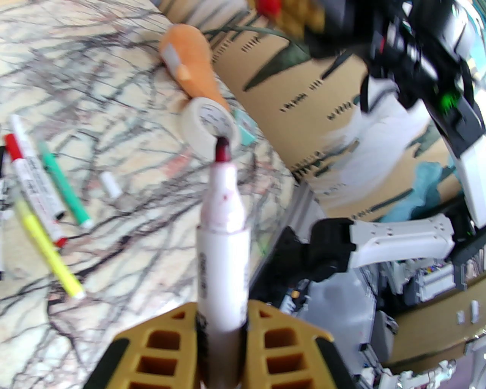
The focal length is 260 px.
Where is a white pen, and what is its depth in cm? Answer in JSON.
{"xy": [223, 233], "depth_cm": 6.5}
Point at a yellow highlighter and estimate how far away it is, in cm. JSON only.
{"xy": [70, 282], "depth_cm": 19.9}
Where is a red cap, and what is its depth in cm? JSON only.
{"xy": [10, 142], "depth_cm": 20.0}
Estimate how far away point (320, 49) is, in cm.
15.8
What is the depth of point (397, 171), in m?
0.54
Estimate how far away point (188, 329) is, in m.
0.07
